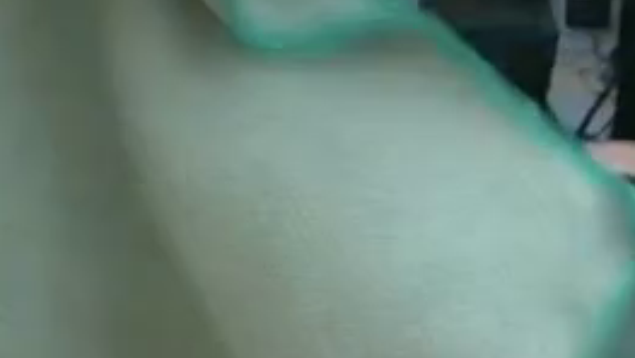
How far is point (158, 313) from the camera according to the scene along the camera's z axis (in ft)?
0.53

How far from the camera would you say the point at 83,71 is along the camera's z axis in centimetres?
15.8

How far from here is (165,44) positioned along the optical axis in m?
0.16

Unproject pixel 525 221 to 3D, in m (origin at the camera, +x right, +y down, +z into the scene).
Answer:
(0.040, 0.008, 0.149)

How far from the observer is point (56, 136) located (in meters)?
0.16

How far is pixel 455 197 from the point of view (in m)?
0.15

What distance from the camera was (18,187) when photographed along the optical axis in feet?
0.51

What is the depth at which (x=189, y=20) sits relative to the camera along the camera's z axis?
161 mm

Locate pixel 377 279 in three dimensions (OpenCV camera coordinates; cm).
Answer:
(1.1, 1.9, 14.7)

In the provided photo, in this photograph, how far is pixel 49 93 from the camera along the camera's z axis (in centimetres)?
15.7

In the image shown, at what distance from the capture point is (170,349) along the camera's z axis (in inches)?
6.42
